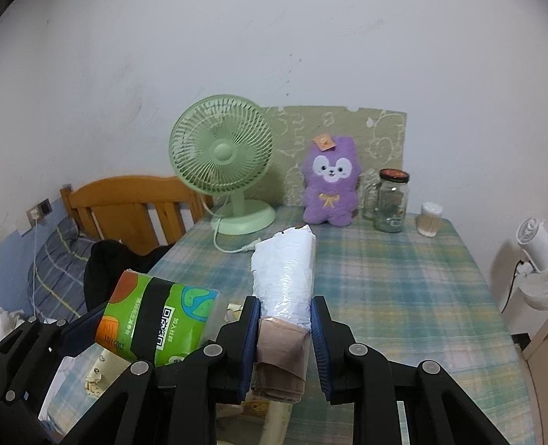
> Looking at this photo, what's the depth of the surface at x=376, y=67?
46.8 centimeters
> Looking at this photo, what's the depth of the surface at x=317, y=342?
9.0 centimeters
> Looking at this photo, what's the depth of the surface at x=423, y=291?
35.5 centimeters
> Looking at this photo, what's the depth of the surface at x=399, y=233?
52.7 centimeters
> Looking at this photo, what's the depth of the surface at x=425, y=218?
49.8 centimeters
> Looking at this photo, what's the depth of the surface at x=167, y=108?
64.6 centimeters
